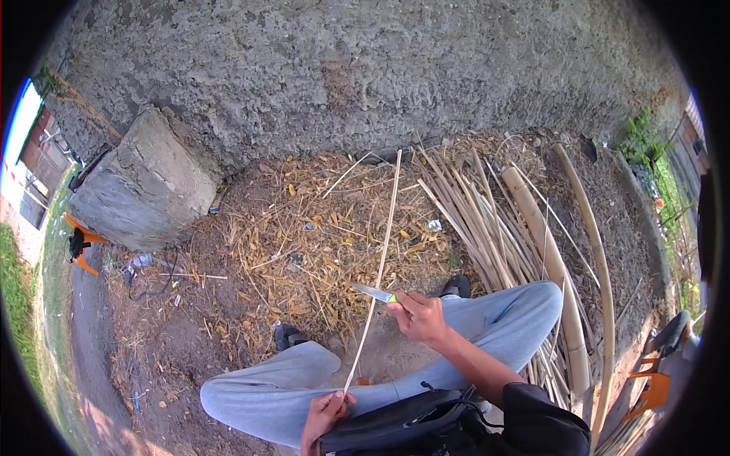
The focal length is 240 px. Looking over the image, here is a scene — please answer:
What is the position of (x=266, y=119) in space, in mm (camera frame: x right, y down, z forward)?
(-347, -418, 781)

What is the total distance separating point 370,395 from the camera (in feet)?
1.327

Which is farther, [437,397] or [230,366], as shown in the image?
[230,366]

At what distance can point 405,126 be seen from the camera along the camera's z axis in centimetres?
94.5

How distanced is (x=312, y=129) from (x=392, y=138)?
14.34 inches

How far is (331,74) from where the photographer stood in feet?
2.194

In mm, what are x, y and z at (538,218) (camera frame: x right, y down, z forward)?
(740, -39, 746)

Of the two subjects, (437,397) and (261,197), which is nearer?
(437,397)

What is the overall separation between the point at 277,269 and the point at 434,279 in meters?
0.595

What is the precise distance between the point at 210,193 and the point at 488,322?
1158mm

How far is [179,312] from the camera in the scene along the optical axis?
0.816m

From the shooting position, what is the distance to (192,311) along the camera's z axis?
78.3 cm

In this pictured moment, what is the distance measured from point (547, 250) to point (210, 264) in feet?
4.534

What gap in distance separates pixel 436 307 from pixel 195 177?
3.300ft

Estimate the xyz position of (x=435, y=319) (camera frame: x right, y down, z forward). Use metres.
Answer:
(0.145, 0.170, 0.396)

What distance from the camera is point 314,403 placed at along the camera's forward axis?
0.354 m

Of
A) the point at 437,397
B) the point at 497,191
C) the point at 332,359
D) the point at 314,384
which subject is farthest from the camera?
the point at 497,191

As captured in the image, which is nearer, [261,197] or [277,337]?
[277,337]

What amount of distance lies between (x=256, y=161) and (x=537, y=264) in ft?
4.184

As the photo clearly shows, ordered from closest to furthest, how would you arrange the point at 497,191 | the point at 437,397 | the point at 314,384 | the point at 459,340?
the point at 437,397
the point at 459,340
the point at 314,384
the point at 497,191

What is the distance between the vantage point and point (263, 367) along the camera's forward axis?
0.511 m

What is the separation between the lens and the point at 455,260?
0.832 meters

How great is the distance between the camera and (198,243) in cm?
88.3
